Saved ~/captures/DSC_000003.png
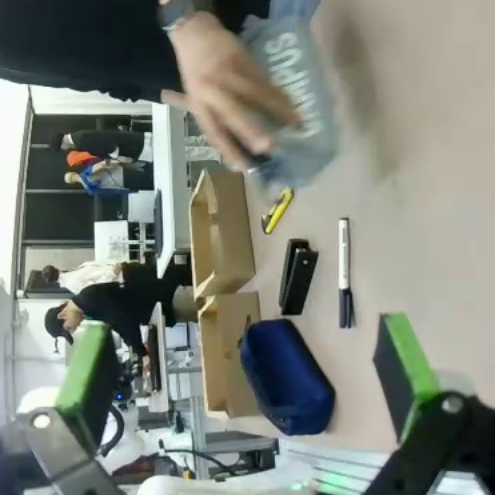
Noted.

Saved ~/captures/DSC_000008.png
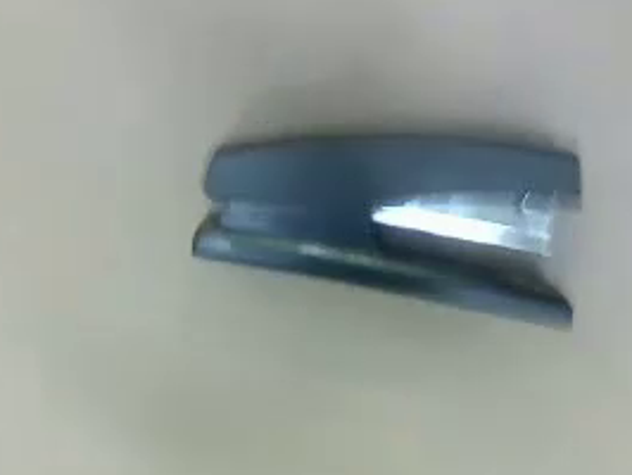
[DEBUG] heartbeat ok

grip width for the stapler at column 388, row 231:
0.049 m
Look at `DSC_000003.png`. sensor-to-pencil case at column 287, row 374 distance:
0.670 m
